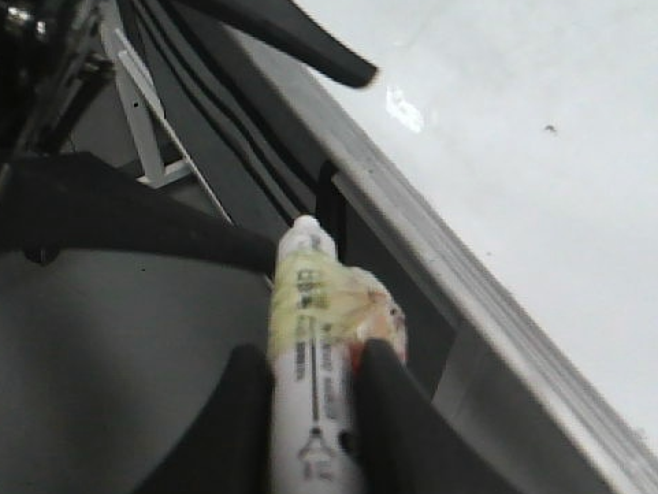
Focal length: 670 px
Locate the marker and estimate the distance from the camera (inches).
x=312, y=311, 4.7 in
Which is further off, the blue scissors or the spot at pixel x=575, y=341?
can't see any blue scissors
Between the spot at pixel x=283, y=457 and the spot at pixel x=182, y=69, what's the distance?
approx. 24.6 in
How far off is the spot at pixel x=43, y=470 from whoever took this picture?
approx. 44.3 in
